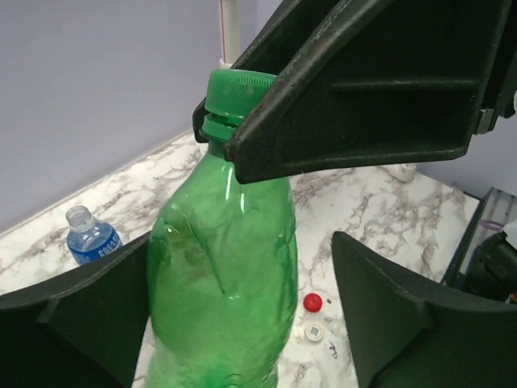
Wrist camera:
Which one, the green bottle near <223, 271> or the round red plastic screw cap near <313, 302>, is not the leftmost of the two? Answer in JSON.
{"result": "the round red plastic screw cap"}

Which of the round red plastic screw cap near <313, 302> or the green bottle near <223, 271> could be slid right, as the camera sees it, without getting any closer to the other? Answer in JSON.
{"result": "the round red plastic screw cap"}

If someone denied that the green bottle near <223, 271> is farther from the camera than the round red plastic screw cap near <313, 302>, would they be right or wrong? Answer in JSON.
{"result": "right"}

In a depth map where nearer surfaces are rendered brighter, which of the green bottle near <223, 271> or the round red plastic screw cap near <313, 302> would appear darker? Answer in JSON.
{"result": "the round red plastic screw cap"}

